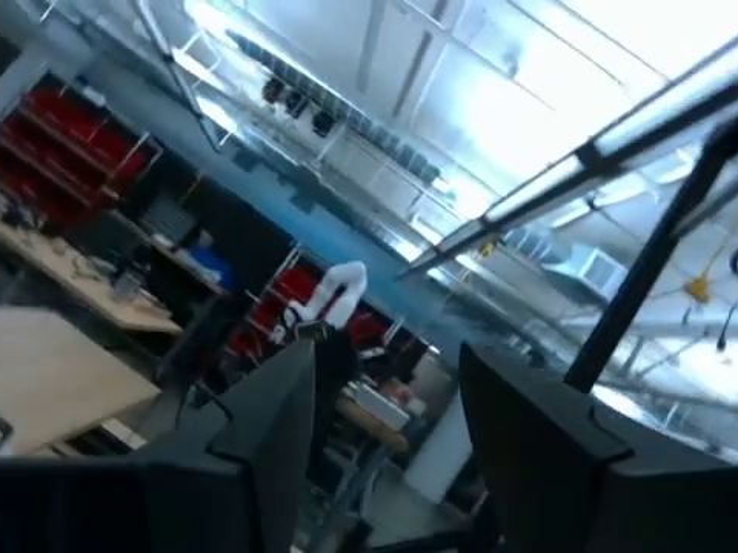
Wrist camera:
The camera depth at the spot at column 558, row 36 is 2.42 metres.
The spot at column 500, row 115 sits 3.09 metres from the camera.
The range from the camera to the spot at column 515, row 309 is 4.60 metres.
The direct distance between the spot at column 644, row 437 and the spot at column 452, row 226 works out to 4.31 metres.
